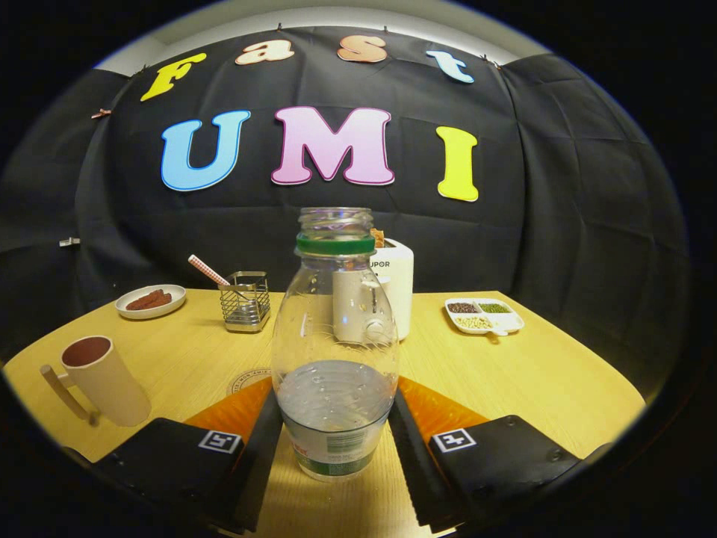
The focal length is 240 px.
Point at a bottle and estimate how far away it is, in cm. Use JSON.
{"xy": [335, 329], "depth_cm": 9.2}
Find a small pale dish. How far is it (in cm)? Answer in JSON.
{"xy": [137, 314], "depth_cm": 43.5}
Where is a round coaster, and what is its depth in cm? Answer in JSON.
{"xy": [249, 374], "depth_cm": 29.5}
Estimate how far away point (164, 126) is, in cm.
55.8
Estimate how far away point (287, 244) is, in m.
0.685
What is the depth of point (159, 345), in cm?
35.4
